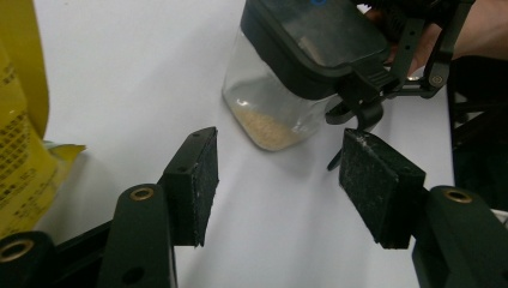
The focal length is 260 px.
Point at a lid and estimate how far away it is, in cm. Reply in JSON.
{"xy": [313, 37], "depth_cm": 14.0}
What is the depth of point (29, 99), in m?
0.096
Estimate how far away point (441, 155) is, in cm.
25.7
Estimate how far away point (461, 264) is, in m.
0.052
